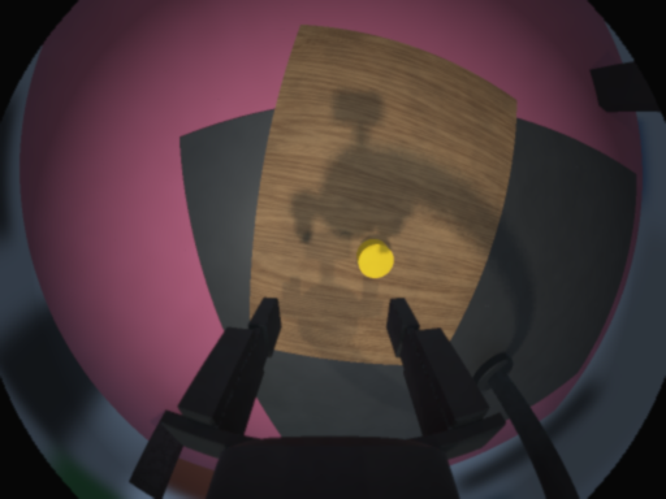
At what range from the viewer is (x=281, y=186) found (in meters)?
0.214

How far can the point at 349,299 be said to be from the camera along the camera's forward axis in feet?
0.831

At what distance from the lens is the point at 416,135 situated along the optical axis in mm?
197

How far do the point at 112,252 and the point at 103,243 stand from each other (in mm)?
122

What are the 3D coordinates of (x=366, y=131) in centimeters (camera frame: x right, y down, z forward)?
(3.3, -11.7, 19.7)

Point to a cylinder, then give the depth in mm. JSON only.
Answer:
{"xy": [375, 257], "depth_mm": 216}

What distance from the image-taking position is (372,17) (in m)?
0.590

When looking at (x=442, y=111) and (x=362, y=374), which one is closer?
(x=442, y=111)

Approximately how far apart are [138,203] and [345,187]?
4.048 feet

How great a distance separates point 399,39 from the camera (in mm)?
630

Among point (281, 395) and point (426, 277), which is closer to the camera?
point (426, 277)

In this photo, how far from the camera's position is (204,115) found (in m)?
0.732

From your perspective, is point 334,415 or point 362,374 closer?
point 362,374

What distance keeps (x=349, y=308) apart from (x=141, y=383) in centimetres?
263.4

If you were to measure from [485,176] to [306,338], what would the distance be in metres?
0.303

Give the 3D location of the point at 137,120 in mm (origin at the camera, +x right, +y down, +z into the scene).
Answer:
(-1040, -687, 697)

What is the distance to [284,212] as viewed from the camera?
0.222 metres

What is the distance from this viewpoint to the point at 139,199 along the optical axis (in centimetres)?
83.3
